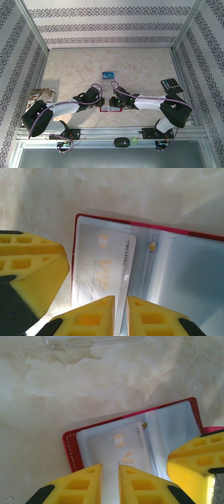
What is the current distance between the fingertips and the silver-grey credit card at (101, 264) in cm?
Approximately 5.1 centimetres.
